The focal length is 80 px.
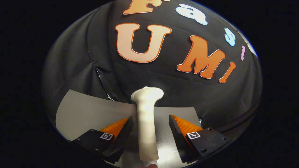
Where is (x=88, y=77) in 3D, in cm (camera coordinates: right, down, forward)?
(-52.7, -9.5, 47.5)

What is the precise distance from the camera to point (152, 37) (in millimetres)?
375

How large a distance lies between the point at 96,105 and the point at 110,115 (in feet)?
0.209

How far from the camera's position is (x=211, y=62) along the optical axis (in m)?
0.409

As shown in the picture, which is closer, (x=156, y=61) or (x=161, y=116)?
(x=161, y=116)

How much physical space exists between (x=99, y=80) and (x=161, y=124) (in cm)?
66.8

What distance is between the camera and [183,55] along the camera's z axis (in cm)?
43.6

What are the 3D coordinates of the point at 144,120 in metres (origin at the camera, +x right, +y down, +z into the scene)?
(-0.015, 0.091, 0.163)

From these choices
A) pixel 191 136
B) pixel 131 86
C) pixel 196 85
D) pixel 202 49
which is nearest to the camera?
pixel 191 136

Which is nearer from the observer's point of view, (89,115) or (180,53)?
(89,115)

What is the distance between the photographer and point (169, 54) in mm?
451

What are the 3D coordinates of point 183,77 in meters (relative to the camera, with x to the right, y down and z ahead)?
(0.254, -0.088, 0.564)

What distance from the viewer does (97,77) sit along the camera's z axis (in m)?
0.561

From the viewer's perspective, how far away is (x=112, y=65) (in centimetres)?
58.6

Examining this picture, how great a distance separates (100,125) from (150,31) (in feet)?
1.838

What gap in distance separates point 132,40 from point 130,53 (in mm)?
117

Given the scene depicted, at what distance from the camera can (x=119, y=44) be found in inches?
16.85

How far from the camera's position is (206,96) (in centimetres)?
66.3

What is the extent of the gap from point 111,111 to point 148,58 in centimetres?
44.2

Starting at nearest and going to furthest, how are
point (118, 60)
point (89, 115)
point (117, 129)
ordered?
point (117, 129) → point (89, 115) → point (118, 60)

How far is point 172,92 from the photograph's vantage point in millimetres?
690

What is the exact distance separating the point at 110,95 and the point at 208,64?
3.122ft

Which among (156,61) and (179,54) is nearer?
(179,54)
